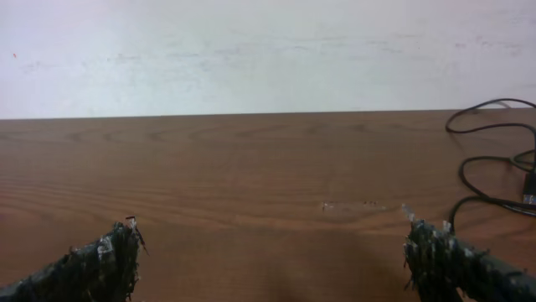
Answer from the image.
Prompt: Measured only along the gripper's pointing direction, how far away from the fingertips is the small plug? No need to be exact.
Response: 0.23 m

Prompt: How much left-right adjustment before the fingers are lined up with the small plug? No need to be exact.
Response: Right 0.34 m

